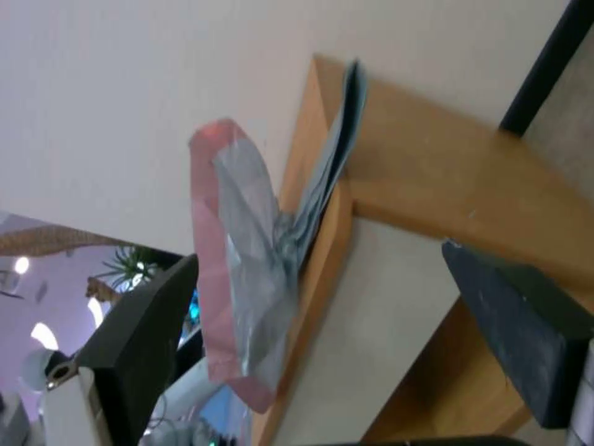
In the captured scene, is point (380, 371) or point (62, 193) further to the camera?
point (62, 193)

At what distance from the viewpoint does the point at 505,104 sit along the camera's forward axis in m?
0.608

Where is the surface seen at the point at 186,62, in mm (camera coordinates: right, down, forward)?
(-195, -213, 528)

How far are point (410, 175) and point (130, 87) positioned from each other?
0.495 m

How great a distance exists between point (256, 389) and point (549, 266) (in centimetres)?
34.7

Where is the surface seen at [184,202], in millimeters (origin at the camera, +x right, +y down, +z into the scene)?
(-248, -34, 664)

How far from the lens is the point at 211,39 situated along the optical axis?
514 mm

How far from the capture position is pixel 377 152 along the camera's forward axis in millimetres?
356

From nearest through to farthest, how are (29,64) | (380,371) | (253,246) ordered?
1. (253,246)
2. (380,371)
3. (29,64)

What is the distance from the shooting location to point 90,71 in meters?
0.524

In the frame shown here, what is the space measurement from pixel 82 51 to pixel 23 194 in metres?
0.297

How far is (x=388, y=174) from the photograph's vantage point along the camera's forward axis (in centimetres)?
32.8

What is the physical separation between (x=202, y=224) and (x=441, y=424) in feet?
1.813

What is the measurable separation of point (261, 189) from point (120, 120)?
0.401 meters

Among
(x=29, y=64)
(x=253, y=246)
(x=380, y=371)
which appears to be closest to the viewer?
(x=253, y=246)

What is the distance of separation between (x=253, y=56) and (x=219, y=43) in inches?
2.30

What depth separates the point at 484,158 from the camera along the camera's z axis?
0.466 metres

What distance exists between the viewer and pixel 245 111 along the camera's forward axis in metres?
0.577

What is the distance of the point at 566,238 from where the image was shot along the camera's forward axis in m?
0.377

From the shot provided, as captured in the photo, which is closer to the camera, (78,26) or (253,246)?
(253,246)

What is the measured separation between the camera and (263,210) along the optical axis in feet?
1.059

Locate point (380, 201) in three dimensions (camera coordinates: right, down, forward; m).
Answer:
(0.079, -0.016, 0.289)

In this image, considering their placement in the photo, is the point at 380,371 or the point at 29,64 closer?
the point at 380,371
